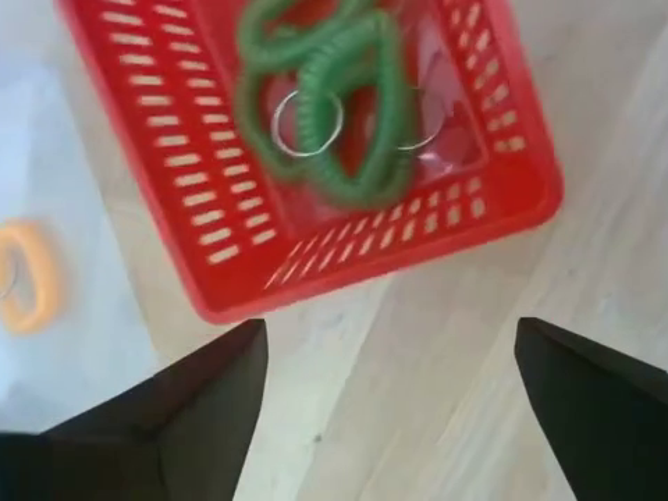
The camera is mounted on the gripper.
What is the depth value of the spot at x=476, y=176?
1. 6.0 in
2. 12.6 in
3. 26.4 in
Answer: 1.
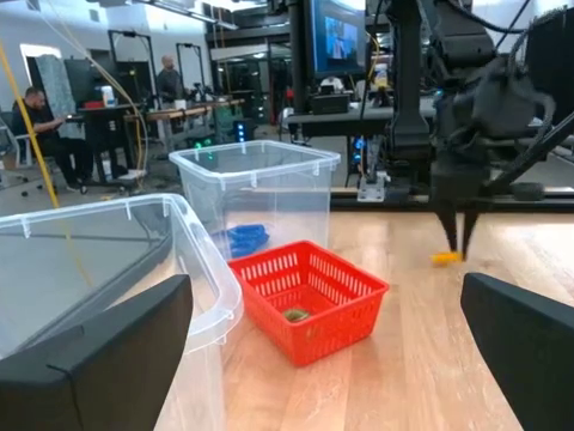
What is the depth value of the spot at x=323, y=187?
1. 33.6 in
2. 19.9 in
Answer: 2.
